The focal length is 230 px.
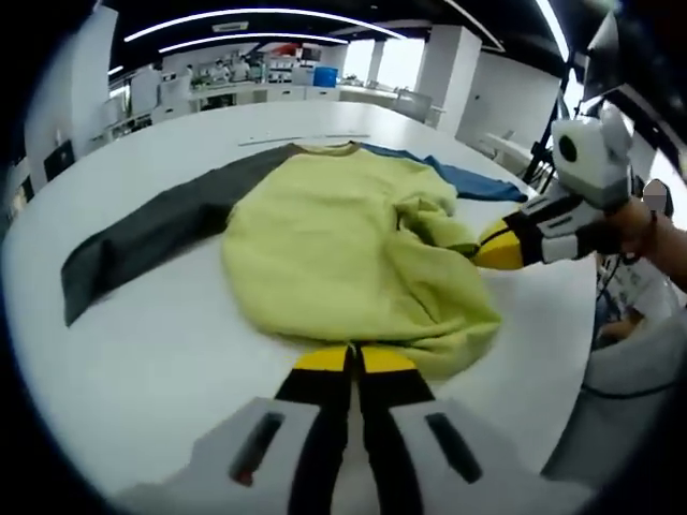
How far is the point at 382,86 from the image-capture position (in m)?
4.00

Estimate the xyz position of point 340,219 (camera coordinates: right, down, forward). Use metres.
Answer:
(-0.011, -0.033, 0.221)

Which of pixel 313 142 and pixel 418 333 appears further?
pixel 313 142

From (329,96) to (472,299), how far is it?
102.27 inches

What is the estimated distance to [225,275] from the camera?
15.5 cm

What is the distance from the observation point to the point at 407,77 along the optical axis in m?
3.84

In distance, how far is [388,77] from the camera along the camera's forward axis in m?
4.22

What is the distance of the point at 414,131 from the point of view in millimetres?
632

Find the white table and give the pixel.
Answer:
(161, 354)

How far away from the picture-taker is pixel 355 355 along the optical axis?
12.0 centimetres

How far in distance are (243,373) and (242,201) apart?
0.18 m

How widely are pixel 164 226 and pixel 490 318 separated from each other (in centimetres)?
29.0

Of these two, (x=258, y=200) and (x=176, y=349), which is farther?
(x=258, y=200)

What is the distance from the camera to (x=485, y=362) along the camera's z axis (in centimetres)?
13.1

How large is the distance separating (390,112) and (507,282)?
37.41 inches

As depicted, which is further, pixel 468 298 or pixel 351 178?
pixel 351 178

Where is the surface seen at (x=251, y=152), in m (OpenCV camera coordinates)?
(-0.170, -0.169, 0.328)

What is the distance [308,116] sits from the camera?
0.58 meters

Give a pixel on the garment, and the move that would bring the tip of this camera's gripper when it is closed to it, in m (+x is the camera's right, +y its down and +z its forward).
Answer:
(344, 258), offset (-0.004, -0.046, 0.058)
